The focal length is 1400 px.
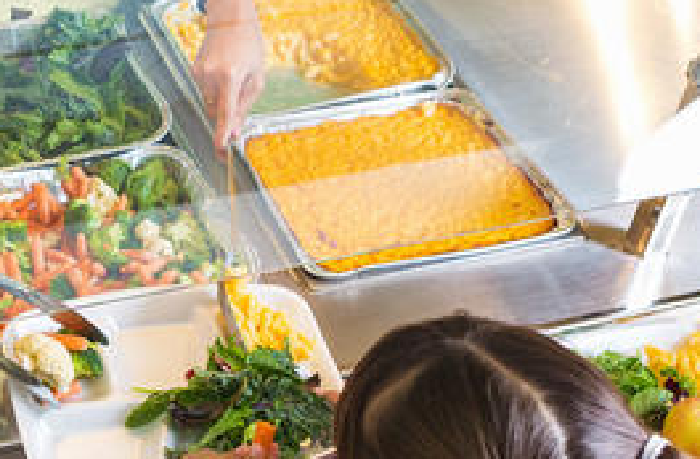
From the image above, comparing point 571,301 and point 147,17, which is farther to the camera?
point 571,301

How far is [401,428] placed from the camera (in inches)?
49.1

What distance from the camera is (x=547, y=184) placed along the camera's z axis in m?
2.03

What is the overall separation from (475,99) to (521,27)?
0.13 meters

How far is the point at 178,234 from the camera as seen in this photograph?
1.72 meters

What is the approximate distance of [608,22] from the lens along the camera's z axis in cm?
183

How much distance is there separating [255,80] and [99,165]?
0.74 feet

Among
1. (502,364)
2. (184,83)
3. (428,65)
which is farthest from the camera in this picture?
(428,65)

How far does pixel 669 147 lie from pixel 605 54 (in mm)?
151

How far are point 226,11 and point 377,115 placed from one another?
36 cm

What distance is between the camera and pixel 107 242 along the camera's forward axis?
1666mm

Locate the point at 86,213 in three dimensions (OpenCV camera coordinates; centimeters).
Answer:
(-31, -2, 162)

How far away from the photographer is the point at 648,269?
2094 millimetres

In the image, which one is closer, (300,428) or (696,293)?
(300,428)

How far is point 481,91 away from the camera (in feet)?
6.24

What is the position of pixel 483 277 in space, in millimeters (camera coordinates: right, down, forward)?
(188, 68, 2026)

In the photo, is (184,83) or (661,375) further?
(661,375)

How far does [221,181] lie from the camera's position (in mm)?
1737

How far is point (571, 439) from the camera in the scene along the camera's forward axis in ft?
4.03

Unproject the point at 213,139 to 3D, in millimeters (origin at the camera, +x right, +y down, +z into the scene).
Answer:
(-168, -111, 1720)

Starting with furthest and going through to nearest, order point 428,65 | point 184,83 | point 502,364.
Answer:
point 428,65 > point 184,83 > point 502,364

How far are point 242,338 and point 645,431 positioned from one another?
26.7 inches

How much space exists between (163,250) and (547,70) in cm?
56
